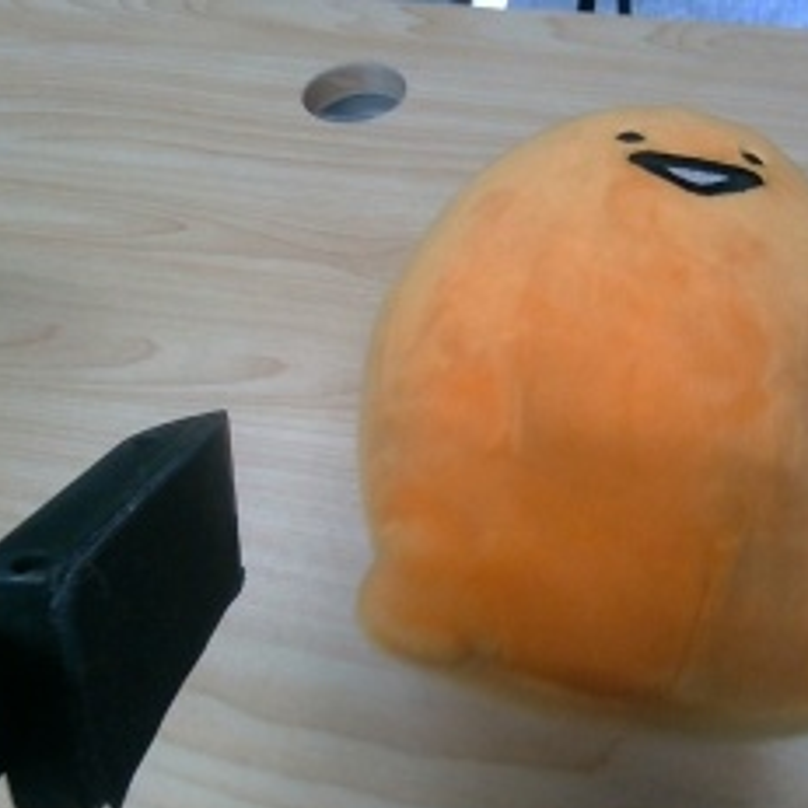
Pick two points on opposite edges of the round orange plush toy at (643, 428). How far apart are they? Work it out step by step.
Actual span ≈ 12.9 cm
Endpoints: (643, 110), (643, 722)
Apparent span = 722 − 110 = 612 px
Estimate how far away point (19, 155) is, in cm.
34.8
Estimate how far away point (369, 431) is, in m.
0.163
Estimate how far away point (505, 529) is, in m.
0.135
